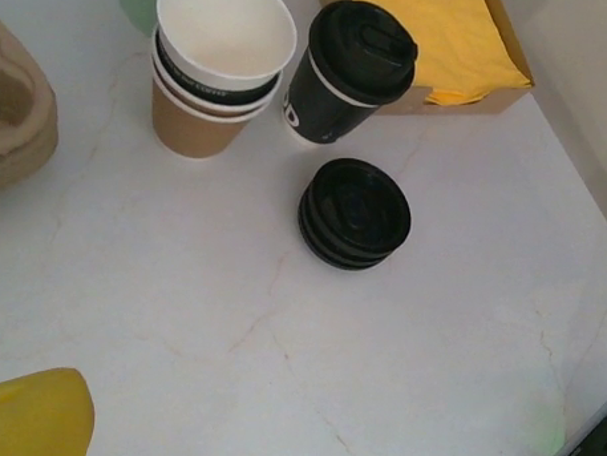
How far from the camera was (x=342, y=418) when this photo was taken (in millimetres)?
405

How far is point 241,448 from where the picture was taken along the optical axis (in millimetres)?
372

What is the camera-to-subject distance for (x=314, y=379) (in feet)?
1.335

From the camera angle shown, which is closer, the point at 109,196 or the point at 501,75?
the point at 109,196

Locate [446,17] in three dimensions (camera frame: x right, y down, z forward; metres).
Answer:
(0.159, -0.232, 0.555)

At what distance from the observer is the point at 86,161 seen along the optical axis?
0.397 m

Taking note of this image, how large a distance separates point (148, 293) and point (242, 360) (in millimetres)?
84

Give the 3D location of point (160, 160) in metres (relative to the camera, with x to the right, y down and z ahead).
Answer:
(-0.113, -0.054, 0.419)

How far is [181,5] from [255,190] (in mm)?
164

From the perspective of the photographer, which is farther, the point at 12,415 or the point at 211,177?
the point at 211,177

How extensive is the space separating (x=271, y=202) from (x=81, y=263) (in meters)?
0.152

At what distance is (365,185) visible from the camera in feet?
1.457

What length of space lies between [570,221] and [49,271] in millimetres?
525

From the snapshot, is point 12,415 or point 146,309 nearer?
point 12,415

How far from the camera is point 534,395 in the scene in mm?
480

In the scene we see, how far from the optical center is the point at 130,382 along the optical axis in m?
0.361

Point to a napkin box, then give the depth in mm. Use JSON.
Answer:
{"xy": [421, 1], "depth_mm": 548}

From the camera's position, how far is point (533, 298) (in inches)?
20.40
